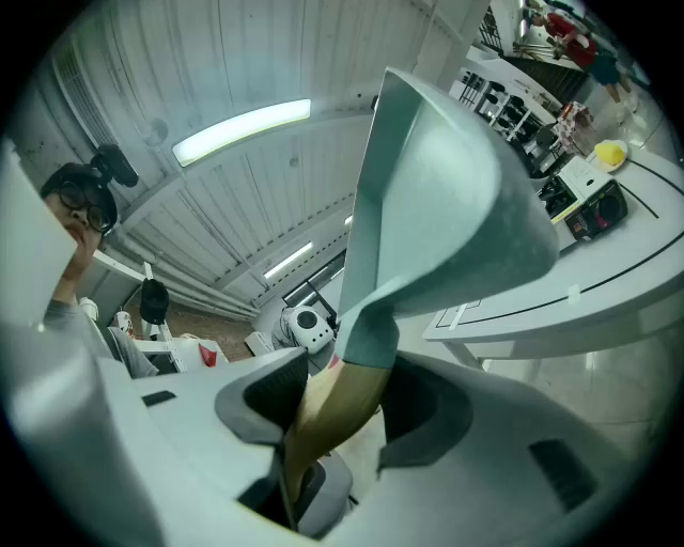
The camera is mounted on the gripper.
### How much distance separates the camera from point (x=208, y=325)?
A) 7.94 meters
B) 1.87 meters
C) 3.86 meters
B

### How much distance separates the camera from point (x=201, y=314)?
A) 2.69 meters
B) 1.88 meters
B

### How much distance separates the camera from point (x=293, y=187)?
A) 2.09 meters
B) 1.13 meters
A

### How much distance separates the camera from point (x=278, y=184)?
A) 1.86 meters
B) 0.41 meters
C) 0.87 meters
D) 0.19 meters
A

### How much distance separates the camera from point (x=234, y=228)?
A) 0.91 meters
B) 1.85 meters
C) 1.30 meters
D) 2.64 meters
B

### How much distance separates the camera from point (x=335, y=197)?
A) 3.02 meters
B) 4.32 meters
A

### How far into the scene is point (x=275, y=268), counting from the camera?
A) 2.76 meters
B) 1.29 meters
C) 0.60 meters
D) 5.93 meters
A

